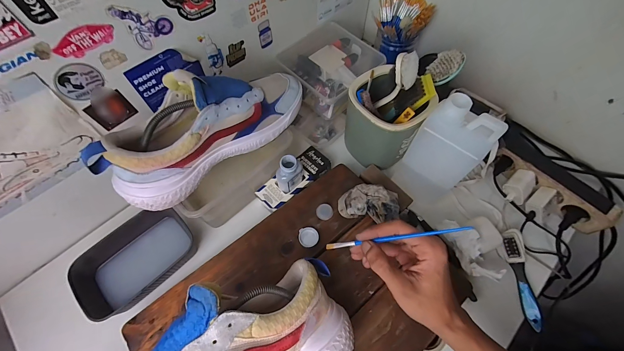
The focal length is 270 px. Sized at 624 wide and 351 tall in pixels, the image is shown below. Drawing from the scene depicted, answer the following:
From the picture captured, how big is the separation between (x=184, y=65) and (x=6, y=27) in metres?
0.181

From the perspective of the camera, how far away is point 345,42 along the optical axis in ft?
1.823

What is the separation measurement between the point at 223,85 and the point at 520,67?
542mm

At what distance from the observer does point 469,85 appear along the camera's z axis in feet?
1.999

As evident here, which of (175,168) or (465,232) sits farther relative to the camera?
(465,232)

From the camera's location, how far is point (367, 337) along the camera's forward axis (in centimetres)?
36.5

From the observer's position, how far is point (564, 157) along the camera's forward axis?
1.750ft

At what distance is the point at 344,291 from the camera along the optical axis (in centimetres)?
39.7

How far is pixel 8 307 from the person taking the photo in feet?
1.399

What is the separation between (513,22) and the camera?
19.27 inches

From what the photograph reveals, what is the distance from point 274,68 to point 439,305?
1.527 feet

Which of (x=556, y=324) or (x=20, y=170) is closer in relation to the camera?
(x=20, y=170)

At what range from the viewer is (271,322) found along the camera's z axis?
0.877ft

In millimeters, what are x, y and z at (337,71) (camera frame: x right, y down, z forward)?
(49, -202, 530)

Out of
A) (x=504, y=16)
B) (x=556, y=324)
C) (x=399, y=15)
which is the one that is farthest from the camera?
(x=556, y=324)

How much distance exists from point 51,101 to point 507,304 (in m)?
0.688

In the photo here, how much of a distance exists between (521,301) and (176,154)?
1.792ft

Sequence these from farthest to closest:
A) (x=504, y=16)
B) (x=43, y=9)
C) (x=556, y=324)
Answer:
(x=556, y=324)
(x=504, y=16)
(x=43, y=9)

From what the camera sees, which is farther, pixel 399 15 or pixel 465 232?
pixel 399 15

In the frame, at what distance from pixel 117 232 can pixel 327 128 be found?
0.413 m

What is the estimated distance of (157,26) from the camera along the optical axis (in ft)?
1.147

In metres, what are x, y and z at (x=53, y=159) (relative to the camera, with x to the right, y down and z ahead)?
(-0.341, -0.021, 0.359)

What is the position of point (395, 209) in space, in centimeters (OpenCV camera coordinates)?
(12.9, 5.3, 42.4)
